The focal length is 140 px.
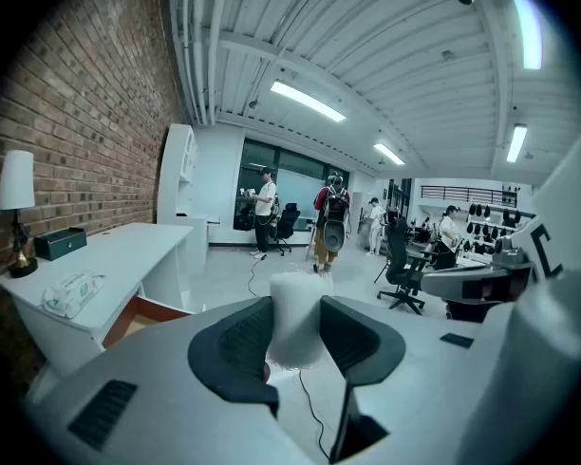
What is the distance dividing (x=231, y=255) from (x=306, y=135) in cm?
352.3

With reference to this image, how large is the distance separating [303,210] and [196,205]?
2.818 metres

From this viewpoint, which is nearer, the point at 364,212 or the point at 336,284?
the point at 336,284

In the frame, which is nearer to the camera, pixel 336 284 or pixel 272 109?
pixel 336 284

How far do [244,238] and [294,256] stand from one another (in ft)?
4.164

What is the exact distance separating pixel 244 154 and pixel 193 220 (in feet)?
7.605

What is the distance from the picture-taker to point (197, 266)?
5.894ft

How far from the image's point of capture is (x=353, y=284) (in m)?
2.127

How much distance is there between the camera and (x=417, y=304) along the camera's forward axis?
1497 mm

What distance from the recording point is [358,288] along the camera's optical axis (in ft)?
6.526

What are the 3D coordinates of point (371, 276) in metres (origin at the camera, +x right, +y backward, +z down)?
(1.522, -2.452, 0.850)

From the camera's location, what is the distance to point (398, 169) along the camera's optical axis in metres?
4.134

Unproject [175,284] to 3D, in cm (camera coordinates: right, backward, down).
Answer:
(-90.3, -93.8, 41.4)

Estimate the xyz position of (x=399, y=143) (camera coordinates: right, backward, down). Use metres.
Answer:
(2.431, -2.411, -1.971)

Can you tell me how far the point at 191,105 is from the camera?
1737 millimetres

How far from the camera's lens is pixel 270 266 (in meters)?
2.465

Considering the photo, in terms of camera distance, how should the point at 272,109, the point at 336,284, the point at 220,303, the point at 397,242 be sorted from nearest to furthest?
1. the point at 220,303
2. the point at 397,242
3. the point at 336,284
4. the point at 272,109

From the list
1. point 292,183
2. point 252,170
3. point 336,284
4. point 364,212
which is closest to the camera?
point 336,284

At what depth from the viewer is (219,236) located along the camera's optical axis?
121.19 inches

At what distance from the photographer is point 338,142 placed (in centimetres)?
348.9

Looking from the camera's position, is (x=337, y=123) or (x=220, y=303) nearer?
(x=220, y=303)

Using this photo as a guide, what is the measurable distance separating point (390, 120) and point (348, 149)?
1.764 metres

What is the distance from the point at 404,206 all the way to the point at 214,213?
21.597ft
